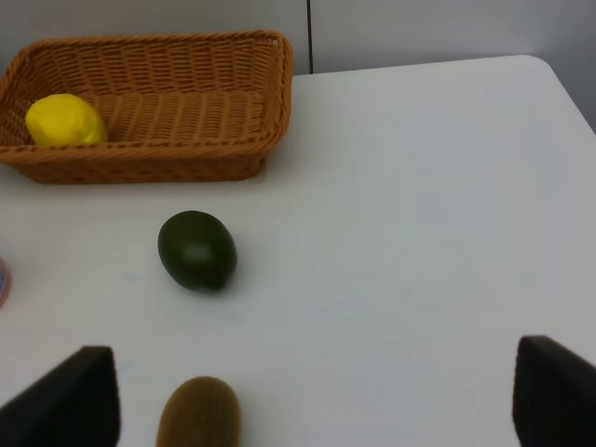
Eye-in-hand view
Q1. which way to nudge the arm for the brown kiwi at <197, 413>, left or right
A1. left

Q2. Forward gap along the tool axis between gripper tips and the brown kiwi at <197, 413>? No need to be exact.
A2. about 18 cm

